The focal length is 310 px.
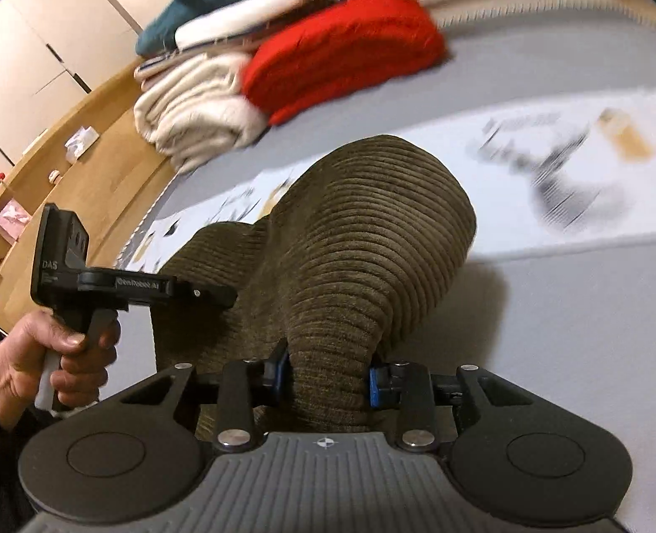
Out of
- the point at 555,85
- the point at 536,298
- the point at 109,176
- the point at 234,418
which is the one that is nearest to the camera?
the point at 234,418

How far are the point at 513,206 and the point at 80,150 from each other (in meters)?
1.37

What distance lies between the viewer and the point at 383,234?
0.392 ft

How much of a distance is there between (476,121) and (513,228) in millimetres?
250

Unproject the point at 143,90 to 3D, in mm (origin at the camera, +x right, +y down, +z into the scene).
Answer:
(-729, -704, 941)

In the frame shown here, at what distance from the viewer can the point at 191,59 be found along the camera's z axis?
2.705ft

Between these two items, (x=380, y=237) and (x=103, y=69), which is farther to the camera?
(x=103, y=69)

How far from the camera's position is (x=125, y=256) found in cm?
101.5

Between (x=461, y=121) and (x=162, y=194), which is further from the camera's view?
(x=162, y=194)

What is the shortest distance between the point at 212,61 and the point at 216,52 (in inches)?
1.64

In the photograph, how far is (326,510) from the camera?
0.124 feet

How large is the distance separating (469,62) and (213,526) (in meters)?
0.86

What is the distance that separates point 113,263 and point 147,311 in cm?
61.8

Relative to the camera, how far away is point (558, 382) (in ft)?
0.60

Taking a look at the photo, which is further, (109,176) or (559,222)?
(109,176)

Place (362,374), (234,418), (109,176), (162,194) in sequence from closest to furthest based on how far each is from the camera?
(234,418) → (362,374) → (109,176) → (162,194)

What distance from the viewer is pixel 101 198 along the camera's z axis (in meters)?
0.99

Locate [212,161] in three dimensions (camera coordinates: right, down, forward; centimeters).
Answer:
(-44.7, -40.8, 111.0)

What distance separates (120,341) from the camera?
63.5cm

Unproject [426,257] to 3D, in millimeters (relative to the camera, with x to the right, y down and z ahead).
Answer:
(39, -4, 120)

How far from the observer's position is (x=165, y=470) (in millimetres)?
42

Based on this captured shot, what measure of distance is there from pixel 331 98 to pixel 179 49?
2.015ft

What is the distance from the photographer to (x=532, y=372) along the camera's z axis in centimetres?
20.0
